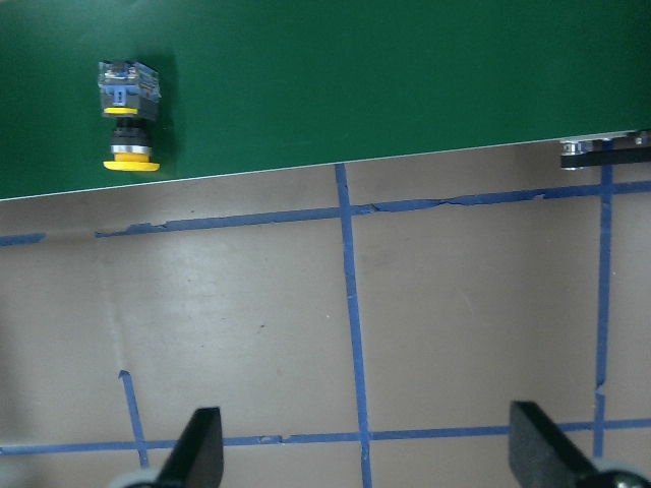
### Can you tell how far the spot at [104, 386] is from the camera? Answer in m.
0.506 m

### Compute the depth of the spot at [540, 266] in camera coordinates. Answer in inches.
17.6 in

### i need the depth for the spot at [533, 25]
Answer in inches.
13.3 in

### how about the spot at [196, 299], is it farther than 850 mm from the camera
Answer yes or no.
no

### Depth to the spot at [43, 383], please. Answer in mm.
511 mm

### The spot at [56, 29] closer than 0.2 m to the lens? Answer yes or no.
no

